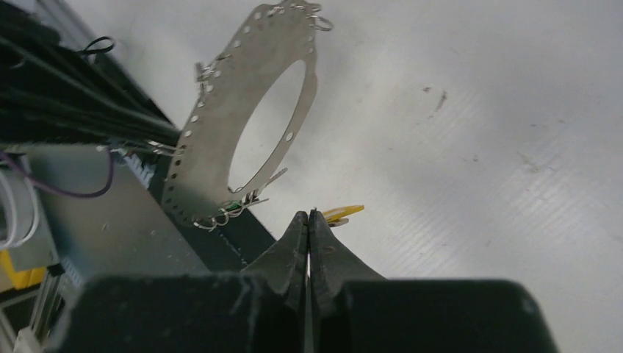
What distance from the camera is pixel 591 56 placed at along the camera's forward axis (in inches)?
8.43

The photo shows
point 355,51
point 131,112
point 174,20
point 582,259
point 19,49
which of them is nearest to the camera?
point 19,49

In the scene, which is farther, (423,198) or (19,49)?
(423,198)

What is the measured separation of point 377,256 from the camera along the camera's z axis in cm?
31.7

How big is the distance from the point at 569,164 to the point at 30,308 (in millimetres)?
3001

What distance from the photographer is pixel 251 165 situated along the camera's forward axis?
380mm

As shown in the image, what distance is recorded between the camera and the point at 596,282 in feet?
0.760

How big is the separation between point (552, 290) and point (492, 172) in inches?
4.04

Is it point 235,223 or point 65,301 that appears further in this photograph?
point 65,301

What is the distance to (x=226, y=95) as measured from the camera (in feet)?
0.600

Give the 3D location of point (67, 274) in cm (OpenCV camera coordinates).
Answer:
(-53.0, 20.7, 68.0)

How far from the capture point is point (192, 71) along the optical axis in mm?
405

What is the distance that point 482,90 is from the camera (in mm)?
250

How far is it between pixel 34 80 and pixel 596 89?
320 millimetres

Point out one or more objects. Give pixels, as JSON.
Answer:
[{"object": "keyring", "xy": [242, 110]}, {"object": "key", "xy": [342, 213]}]

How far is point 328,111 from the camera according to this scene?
31.9 cm

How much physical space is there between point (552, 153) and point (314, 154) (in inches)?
8.01

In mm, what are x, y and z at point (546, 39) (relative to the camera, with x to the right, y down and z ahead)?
(168, -100, 224)
